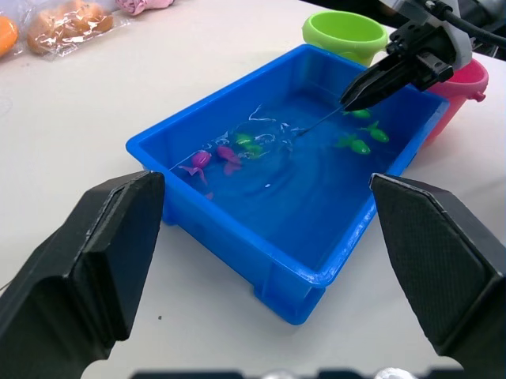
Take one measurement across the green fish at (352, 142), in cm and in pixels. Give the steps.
True span ≈ 3.3 cm
Endpoints: (340, 139), (368, 147)
Span in the image = √((368 - 340)² + (147 - 139)²) = 29 px
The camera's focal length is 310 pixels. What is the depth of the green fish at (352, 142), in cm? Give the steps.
Depth = focal length × true span / span in the image = 310 × 3.3 / 29 = 35.3 cm
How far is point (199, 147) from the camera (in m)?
0.30
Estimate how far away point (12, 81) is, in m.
0.45
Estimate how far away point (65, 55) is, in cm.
49.3
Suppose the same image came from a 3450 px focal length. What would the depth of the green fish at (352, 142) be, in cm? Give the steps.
Depth = focal length × true span / span in the image = 3450 × 3.3 / 29 = 392.6 cm
